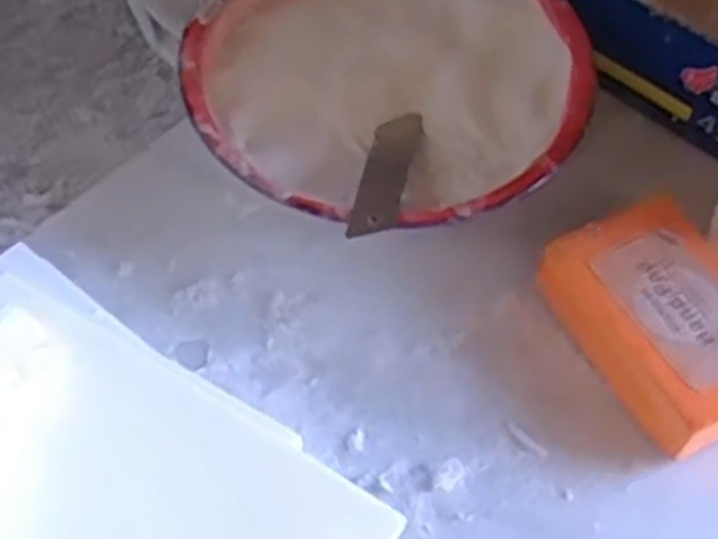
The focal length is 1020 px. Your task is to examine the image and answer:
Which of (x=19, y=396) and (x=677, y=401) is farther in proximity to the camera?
(x=677, y=401)

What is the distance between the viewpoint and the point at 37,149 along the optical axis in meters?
0.473

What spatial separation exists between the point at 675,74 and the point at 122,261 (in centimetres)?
25.1

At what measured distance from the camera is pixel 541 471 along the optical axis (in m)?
0.383

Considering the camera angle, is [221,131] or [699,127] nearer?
[221,131]

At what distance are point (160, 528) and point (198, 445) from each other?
27mm

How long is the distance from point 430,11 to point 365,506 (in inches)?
9.41

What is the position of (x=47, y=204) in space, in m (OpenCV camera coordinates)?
(-0.139, -0.029, 0.453)

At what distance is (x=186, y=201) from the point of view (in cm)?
44.2

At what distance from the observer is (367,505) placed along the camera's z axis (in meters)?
0.316

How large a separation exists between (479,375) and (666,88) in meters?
0.158

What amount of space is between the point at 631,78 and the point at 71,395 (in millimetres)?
292

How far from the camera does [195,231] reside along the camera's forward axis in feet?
1.426

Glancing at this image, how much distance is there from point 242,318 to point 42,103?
0.162m

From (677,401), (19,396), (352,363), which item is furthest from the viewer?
(352,363)

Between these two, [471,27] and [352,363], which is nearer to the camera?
[352,363]

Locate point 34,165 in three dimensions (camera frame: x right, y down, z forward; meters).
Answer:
(-0.149, -0.048, 0.468)

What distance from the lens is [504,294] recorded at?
427mm

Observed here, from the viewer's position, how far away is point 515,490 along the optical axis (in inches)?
14.90

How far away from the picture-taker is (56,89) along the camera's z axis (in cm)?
49.4

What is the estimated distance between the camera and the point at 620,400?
0.402m

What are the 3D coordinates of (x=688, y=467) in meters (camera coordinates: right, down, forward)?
(0.123, 0.074, 0.380)

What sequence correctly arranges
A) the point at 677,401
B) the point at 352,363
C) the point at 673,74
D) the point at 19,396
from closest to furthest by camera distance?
the point at 19,396, the point at 677,401, the point at 352,363, the point at 673,74
